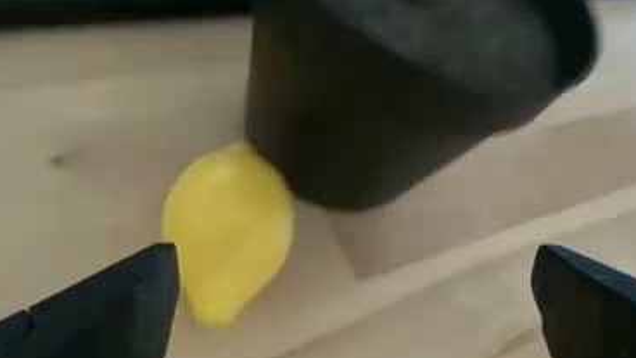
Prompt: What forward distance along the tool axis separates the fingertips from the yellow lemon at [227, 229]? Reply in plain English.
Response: Estimated 75 millimeters.

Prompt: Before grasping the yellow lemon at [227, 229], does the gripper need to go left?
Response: yes

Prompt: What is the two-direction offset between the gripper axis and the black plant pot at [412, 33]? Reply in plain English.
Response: Move 26 millimeters right and 36 millimeters up.

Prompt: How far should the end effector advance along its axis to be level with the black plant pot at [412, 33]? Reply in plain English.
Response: 96 millimeters in the pointing direction.

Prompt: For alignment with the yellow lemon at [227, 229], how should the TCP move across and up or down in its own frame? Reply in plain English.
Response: Shift 36 millimeters left and 26 millimeters down.

